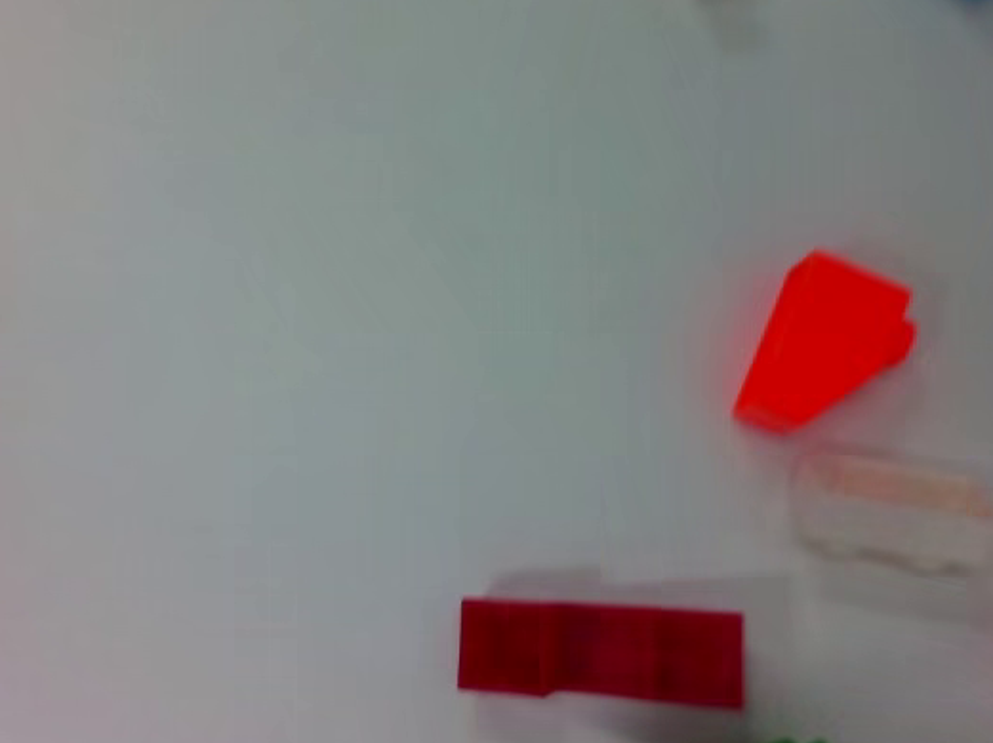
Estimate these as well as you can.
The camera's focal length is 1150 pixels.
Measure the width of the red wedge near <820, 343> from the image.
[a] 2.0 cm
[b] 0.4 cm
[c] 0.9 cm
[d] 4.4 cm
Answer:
a
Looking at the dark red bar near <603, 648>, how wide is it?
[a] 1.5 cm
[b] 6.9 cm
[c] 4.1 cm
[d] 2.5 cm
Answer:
a
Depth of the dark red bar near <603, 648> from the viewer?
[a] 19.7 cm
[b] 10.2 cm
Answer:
a
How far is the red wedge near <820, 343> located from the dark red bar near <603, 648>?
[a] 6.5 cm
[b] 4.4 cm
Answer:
a
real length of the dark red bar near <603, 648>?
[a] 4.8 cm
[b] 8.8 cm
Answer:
a
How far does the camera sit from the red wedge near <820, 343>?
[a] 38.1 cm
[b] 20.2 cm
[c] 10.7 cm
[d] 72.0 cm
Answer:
b
